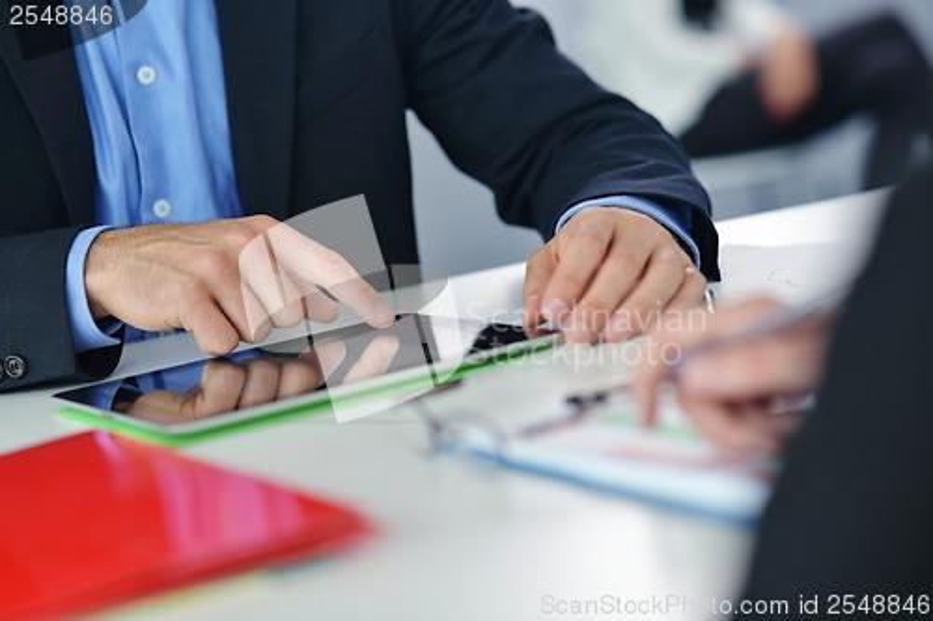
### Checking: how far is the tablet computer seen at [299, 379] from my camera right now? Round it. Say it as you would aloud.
thirty-three inches

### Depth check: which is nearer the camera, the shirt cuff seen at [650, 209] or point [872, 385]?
point [872, 385]

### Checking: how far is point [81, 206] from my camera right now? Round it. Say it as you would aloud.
forty-seven inches

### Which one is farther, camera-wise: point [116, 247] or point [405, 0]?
point [405, 0]

